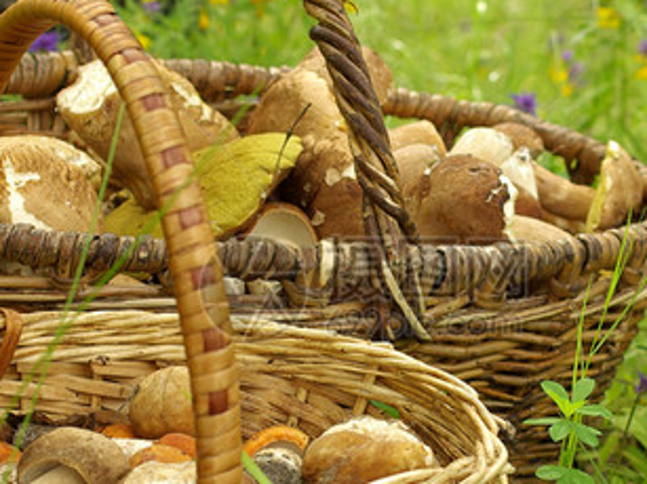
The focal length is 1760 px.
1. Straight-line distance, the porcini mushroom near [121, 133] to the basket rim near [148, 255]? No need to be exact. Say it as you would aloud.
twelve centimetres
